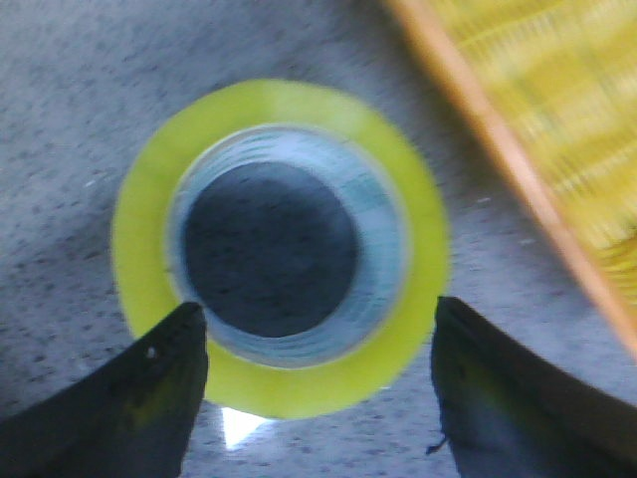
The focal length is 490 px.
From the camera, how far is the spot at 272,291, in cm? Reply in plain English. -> Seen from the camera, the spot at 272,291 lies at a depth of 20.1 cm.
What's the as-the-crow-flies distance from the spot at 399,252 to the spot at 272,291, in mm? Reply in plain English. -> From the spot at 399,252 to the spot at 272,291 it is 57 mm.
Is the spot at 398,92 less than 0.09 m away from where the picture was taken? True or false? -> false
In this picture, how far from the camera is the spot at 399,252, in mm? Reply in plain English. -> From where the picture was taken, the spot at 399,252 is about 177 mm away.
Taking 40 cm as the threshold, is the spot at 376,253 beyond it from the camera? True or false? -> false
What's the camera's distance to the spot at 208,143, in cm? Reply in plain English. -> The z-distance from the camera to the spot at 208,143 is 16.1 cm.
